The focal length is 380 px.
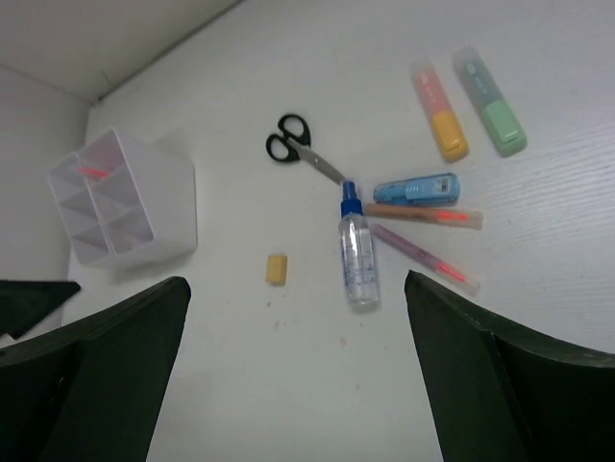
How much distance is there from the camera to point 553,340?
8.2 cm

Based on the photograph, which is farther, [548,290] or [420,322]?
[548,290]

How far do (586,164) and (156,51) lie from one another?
2.500 ft

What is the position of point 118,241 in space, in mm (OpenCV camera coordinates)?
(-279, 11, 553)

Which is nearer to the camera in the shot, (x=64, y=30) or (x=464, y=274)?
(x=464, y=274)

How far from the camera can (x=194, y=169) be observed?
594 millimetres

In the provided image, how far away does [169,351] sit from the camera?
129 millimetres

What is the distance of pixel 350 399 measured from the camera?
376mm

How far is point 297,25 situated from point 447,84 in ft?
0.841

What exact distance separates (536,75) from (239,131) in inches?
14.71

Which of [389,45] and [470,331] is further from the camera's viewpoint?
[389,45]

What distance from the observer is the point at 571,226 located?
0.989ft

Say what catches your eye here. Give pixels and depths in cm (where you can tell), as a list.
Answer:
- stubby blue marker (417, 189): 36.8 cm
- clear blue-capped bottle (359, 255)
- tiny yellow eraser cube (277, 269): 44.8 cm
- small black-handled scissors (303, 154): 46.8 cm
- white six-compartment plastic organizer (121, 203): 57.0 cm

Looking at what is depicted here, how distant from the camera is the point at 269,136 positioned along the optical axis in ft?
1.646

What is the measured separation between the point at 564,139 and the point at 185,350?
1.641 ft

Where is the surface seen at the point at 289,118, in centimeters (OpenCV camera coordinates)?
(-2.6, -15.0, 49.6)

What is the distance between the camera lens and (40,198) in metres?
0.778

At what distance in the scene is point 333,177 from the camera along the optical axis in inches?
17.22
